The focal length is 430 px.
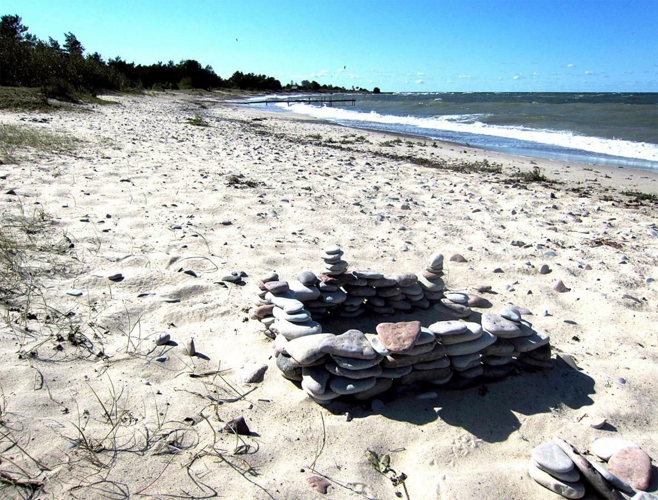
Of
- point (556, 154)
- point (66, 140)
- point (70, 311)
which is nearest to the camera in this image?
point (70, 311)

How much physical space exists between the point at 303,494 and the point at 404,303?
1.78 meters

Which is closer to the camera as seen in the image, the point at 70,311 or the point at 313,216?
the point at 70,311

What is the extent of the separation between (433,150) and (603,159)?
4664 millimetres

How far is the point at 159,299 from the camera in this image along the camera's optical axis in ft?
10.7

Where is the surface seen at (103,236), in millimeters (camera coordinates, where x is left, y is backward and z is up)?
(2184, -4145, 127)

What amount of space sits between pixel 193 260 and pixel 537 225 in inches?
167

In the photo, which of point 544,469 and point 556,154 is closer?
point 544,469

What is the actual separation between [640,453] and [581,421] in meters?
0.37

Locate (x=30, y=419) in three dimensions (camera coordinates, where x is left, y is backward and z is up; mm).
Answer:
(1404, -2014, -797)

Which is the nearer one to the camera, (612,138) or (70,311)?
(70,311)

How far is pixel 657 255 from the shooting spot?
4617 millimetres

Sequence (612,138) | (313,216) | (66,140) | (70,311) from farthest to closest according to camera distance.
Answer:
(612,138) → (66,140) → (313,216) → (70,311)

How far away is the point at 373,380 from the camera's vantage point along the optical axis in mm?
2414

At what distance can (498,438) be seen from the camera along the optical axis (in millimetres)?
2254

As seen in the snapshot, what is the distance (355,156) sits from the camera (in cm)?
1026

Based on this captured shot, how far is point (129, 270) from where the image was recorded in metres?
3.59

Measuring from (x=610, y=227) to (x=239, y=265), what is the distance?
15.7ft

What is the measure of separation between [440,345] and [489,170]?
740 centimetres

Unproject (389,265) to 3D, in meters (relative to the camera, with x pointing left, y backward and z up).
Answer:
(-0.59, -4.20, -0.15)

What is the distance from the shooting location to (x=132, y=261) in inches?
147

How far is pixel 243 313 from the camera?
3.25 metres

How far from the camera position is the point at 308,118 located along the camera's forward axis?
2756 centimetres
